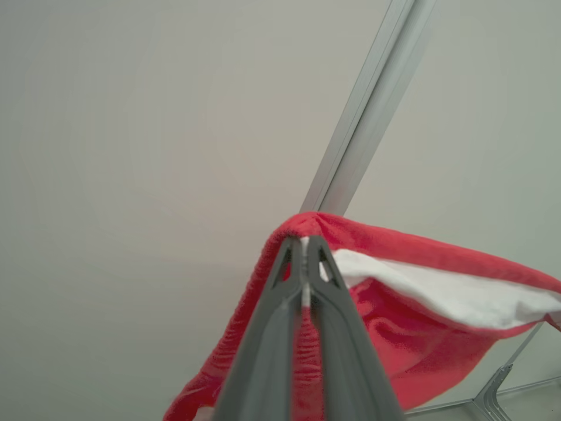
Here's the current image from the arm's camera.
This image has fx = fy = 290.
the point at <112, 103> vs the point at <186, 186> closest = point at <112, 103>
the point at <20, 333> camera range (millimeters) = 344
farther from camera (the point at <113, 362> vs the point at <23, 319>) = point at <113, 362>
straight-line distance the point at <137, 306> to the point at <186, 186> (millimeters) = 179
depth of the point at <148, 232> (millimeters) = 347
